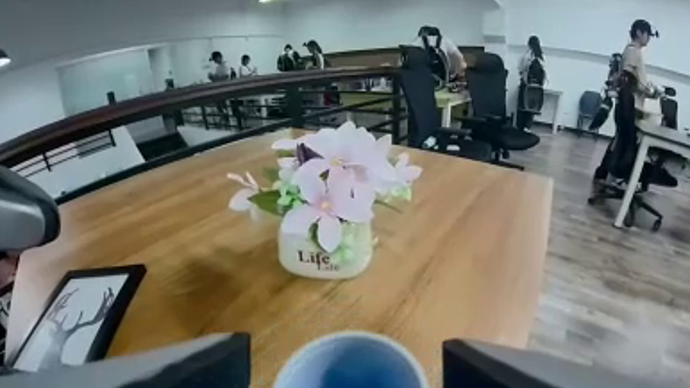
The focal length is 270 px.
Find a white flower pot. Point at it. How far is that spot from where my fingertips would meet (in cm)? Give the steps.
Where the fingertips would meet: pixel (322, 337), depth ≈ 10.7 cm
White flower pot: pixel (301, 256), depth ≈ 32.6 cm
Forward = object depth - fingertip depth = 32.6 - 10.7 = 21.9 cm
Right of the fingertips ≈ -4.0 cm
Down from the fingertips ≈ 0.4 cm
Total distance = √(forward² + right² + down²) = √(21.9² + (-4.0)² + 0.4²) = 22.3 cm
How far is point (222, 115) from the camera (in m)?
4.483
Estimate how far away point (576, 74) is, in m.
3.488
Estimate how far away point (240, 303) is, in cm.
30.7
